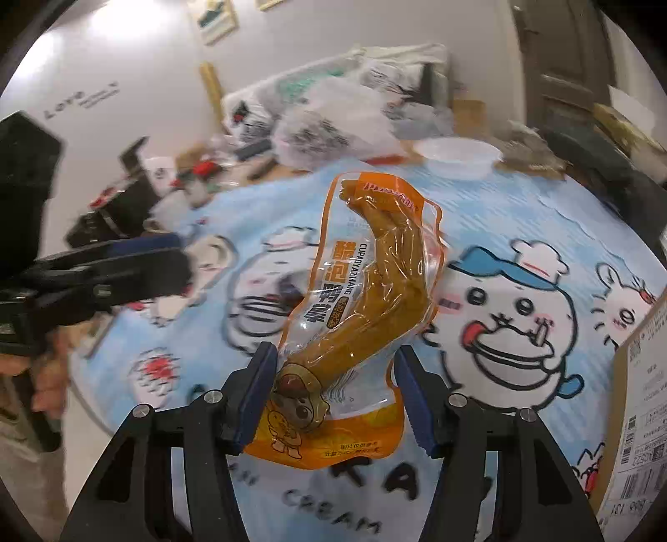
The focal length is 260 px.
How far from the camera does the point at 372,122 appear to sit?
376 mm

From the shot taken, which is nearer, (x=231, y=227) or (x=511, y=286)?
(x=511, y=286)

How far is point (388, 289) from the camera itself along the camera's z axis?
0.119 meters

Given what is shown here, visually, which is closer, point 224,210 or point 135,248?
point 135,248

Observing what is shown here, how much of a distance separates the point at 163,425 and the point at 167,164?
1.933m

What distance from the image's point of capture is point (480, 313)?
16.8cm

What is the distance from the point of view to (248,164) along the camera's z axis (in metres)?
0.643

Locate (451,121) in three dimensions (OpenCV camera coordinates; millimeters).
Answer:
(550, -755, 920)

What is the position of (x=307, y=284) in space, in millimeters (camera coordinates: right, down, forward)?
(-23, 0, 236)

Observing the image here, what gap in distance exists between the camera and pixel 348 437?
0.344ft

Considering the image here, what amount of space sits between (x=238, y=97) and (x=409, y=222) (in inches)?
85.08

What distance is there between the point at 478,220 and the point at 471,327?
0.476 ft

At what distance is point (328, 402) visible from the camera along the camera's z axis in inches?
4.31

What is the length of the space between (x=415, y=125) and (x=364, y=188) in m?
1.186

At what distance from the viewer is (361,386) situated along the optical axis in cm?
11.4

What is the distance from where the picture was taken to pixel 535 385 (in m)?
0.117

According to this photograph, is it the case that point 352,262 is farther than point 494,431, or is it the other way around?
point 352,262

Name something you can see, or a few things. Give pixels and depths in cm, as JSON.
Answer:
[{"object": "blue cartoon tablecloth", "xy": [542, 234], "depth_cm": 20.6}]
